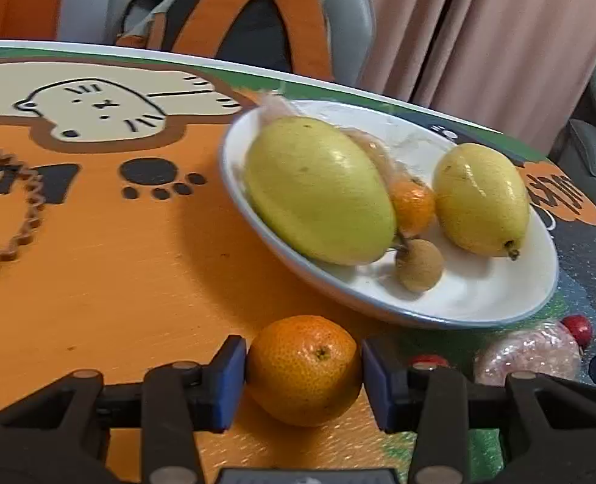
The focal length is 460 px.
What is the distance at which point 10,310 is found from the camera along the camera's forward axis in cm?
16.6

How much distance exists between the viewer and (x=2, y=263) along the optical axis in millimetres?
183

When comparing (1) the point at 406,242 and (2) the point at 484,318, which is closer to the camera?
(2) the point at 484,318

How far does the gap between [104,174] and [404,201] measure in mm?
178

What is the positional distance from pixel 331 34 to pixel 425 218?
592 millimetres

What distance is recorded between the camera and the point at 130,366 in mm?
166

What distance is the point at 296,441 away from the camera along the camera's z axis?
0.526 feet

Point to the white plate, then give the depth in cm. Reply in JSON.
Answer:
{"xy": [493, 295], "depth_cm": 23.5}

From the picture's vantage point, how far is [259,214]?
20.5 cm

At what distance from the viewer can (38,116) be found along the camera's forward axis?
0.285m

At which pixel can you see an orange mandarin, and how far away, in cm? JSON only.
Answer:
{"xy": [305, 369], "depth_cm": 13.2}

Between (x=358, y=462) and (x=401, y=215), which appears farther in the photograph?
(x=401, y=215)

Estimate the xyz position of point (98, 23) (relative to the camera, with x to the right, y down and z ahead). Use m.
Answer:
(-0.465, -0.505, 0.890)

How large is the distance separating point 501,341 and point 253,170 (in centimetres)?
14.5

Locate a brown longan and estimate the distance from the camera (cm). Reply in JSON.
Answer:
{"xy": [418, 263], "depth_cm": 22.3}

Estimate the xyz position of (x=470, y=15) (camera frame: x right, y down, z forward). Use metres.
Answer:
(0.629, -0.829, 1.424)

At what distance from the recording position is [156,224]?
0.233 metres

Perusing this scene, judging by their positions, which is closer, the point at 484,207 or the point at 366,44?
the point at 484,207

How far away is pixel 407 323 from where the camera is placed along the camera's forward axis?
0.187m

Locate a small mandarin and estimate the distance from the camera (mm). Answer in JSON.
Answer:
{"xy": [414, 203], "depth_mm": 251}

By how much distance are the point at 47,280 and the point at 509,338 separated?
0.221 meters
